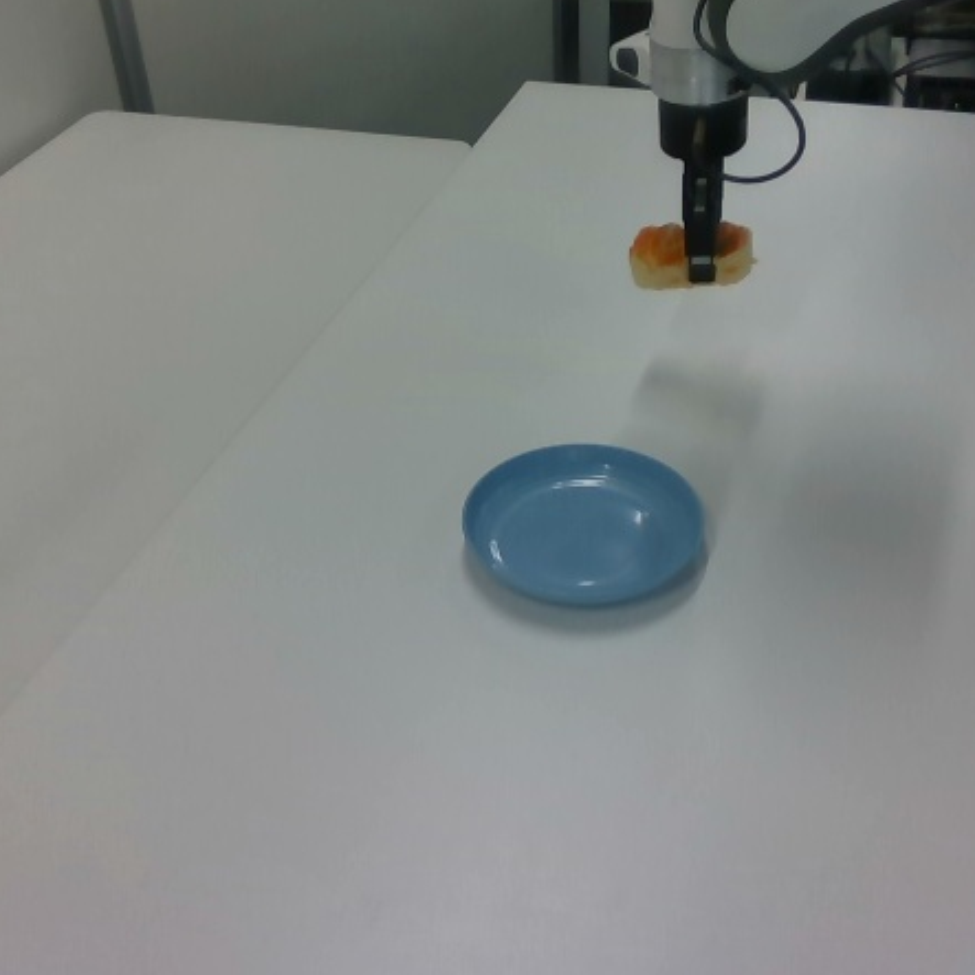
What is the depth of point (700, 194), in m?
1.144
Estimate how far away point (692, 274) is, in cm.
122.0
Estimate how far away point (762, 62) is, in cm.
96.0
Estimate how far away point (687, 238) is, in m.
1.162
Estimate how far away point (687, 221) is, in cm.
114.2
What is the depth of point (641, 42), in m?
1.124
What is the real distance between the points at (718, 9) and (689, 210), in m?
0.205
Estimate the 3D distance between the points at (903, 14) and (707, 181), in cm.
25.2
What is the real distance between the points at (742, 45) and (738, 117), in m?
0.168
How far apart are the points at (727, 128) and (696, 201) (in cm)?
6.4
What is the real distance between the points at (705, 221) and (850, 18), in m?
0.243
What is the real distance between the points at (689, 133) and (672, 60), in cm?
6.7
